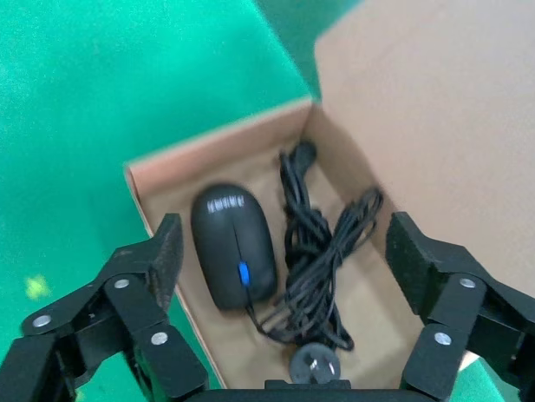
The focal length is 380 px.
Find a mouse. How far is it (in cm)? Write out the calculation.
Pixel: (234, 244)
Endpoints: (197, 256), (270, 235)
Size in pixels = sqrt((270 - 197)^2 + (256 - 235)^2) = 76 px
Real size ≈ 6.2 cm
Distance from the camera = focal length * real size / size in pixels = 380 * 6.2 / 76 = 31.0 cm
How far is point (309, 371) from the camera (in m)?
0.27
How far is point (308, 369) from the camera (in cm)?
27.3
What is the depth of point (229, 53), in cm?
43.8
